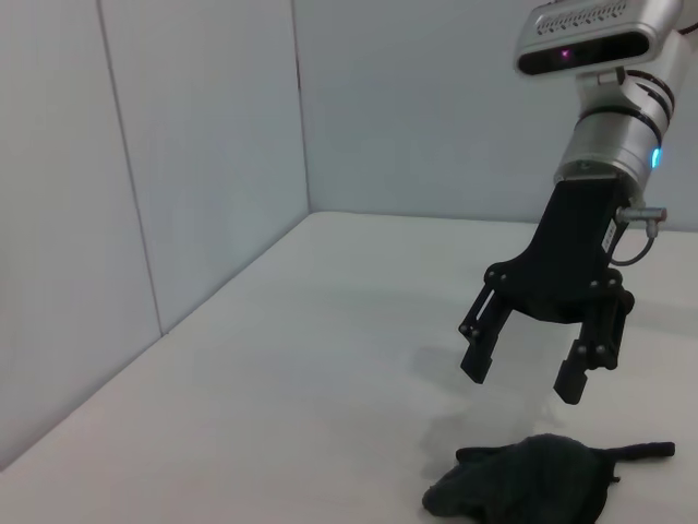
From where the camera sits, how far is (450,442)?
0.503m

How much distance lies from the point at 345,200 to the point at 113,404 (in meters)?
0.511

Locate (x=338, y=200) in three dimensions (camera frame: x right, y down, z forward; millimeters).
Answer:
(-5, -97, 990)

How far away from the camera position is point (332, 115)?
93.7cm

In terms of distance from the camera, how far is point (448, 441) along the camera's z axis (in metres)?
0.504

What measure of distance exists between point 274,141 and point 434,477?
1.765 ft

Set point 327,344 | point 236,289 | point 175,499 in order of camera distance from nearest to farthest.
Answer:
point 175,499
point 327,344
point 236,289

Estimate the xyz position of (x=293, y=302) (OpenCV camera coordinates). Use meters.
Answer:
(-0.053, 0.042, 0.730)

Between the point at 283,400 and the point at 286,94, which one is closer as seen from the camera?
the point at 283,400

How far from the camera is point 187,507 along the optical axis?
0.454 m

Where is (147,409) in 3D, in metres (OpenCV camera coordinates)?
(-0.162, 0.121, 0.559)

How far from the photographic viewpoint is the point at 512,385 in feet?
1.868

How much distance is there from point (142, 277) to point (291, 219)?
34.2 centimetres

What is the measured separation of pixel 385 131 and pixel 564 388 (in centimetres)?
57.0

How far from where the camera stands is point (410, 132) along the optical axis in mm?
912

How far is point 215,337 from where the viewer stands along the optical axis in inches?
26.18

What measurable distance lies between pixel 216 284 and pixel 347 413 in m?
0.288

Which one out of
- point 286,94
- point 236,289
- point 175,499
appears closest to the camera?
point 175,499

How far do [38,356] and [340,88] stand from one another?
553mm

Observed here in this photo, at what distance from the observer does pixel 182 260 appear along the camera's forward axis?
70.1cm

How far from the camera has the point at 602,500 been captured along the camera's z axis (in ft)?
1.446

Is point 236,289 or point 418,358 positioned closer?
point 418,358

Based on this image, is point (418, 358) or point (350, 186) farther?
point (350, 186)
